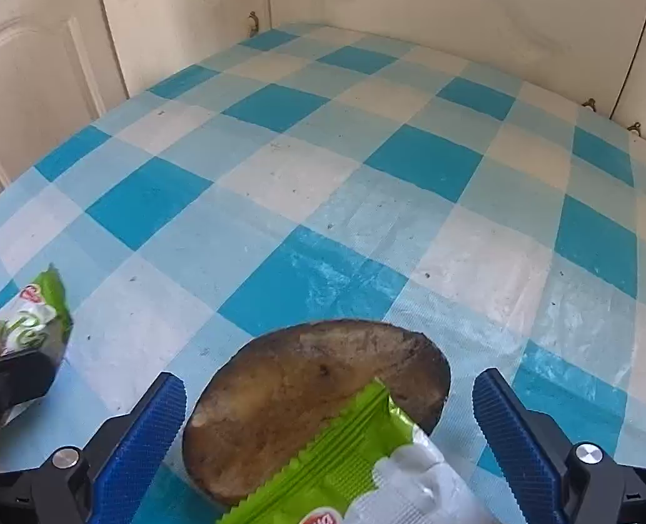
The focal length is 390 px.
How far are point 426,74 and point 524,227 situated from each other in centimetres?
18.3

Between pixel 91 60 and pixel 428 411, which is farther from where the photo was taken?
pixel 91 60

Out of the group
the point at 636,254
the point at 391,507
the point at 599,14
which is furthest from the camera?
the point at 599,14

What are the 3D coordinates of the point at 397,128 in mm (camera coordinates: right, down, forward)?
(46, -84, 230)

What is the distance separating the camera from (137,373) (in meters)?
0.129

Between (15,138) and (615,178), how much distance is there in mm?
849

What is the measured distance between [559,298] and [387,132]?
5.57 inches

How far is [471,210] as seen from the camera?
183mm

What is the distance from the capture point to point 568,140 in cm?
23.6

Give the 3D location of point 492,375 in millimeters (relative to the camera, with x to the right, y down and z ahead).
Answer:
(50, 33, 102)

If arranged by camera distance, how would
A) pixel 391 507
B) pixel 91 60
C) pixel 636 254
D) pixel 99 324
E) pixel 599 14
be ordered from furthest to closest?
1. pixel 91 60
2. pixel 599 14
3. pixel 636 254
4. pixel 99 324
5. pixel 391 507

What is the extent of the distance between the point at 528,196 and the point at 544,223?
21 millimetres

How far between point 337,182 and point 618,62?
293mm

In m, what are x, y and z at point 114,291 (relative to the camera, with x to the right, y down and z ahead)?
(-0.093, 0.013, 0.153)

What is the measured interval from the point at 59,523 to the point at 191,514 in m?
0.062

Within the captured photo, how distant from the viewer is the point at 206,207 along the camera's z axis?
0.606 ft

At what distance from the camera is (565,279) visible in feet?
0.513

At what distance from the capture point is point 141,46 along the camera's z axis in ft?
1.859

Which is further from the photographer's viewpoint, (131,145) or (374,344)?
(131,145)

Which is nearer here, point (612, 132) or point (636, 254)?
point (636, 254)

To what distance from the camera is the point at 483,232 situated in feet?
0.573

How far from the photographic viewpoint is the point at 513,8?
0.859 feet

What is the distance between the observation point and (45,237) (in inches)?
6.89
